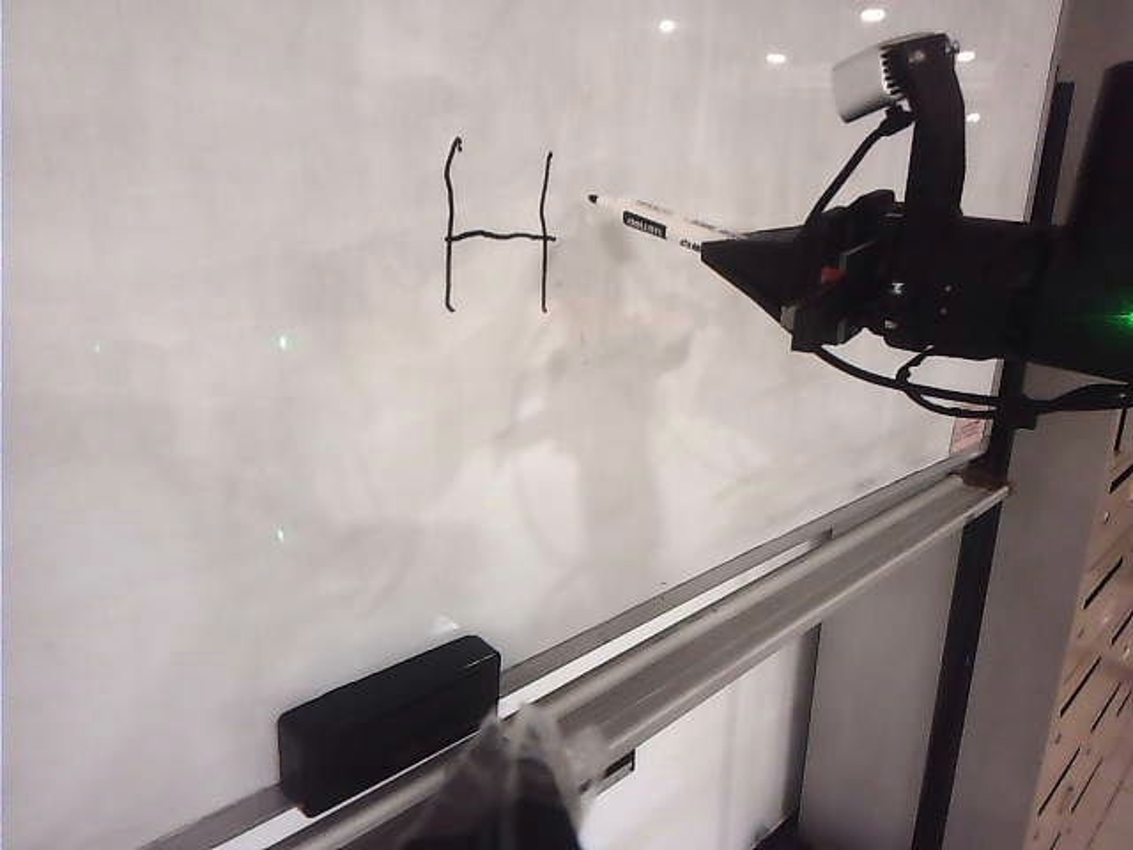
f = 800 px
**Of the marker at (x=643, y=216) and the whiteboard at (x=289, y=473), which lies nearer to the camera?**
The whiteboard

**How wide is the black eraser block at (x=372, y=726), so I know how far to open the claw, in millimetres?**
54 mm

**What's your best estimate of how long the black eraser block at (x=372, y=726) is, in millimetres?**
129 mm

